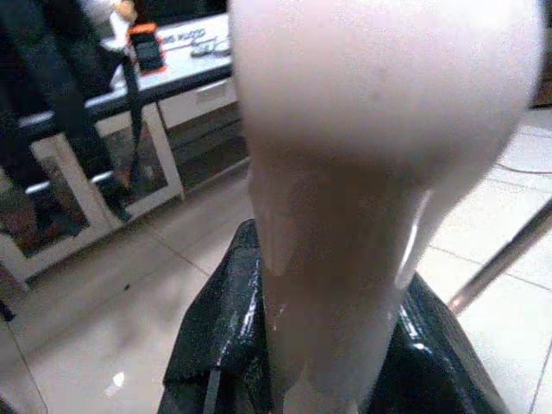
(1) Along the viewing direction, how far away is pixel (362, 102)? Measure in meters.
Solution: 0.04m.
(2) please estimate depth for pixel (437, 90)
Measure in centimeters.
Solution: 4cm.
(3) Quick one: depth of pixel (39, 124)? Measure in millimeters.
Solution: 506mm.
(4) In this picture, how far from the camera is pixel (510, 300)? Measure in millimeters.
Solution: 857mm.
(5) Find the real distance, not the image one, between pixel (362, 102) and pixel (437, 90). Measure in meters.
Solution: 0.01m.
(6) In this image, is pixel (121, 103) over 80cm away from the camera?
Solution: No.
